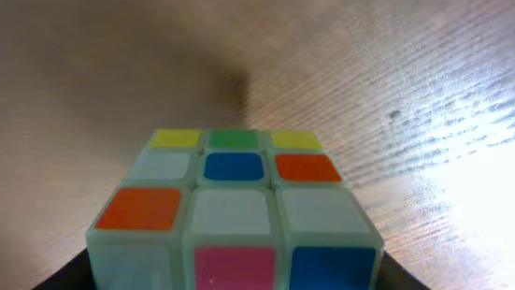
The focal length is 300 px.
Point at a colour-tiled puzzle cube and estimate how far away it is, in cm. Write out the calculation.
Position in the image: (231, 214)
Edge pixels: (102, 209), (362, 209)
Span in pixels = 362 - 102 = 260 px
Physical span ≈ 5.8 cm
Distance from the camera = focal length · physical span / span in pixels = 300 · 5.8 / 260 = 6.7 cm
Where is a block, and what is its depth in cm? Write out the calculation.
Position in the image: (333, 239)
Edge pixels: (284, 238), (380, 238)
Span in pixels = 380 - 284 = 96 px
Physical span ≈ 1.9 cm
Distance from the camera = focal length · physical span / span in pixels = 300 · 1.9 / 96 = 5.9 cm
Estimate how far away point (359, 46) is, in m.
0.121
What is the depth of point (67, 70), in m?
0.145
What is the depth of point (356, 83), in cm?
12.6
